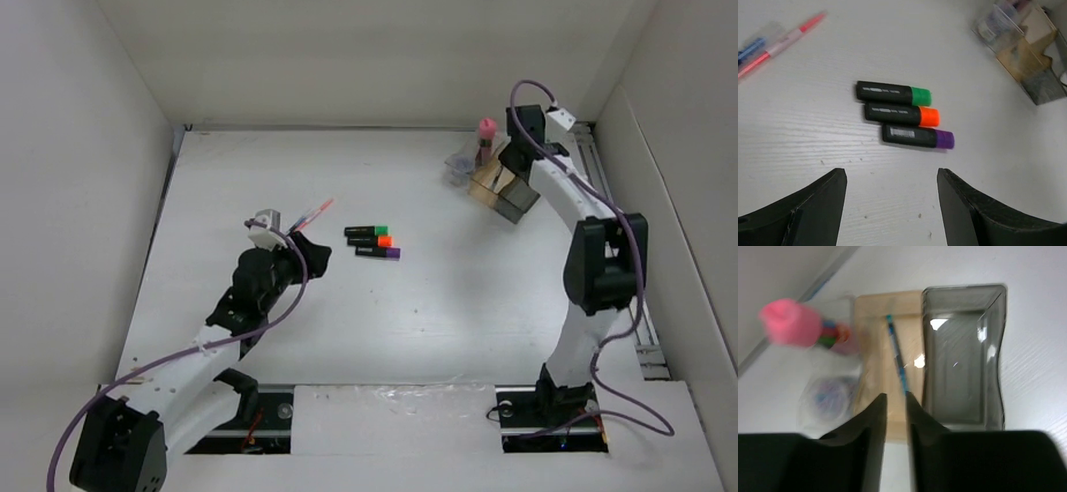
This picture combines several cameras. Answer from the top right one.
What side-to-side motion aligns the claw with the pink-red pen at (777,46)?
It's 0.120 metres to the left.
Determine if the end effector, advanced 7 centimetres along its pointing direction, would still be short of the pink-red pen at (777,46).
Yes
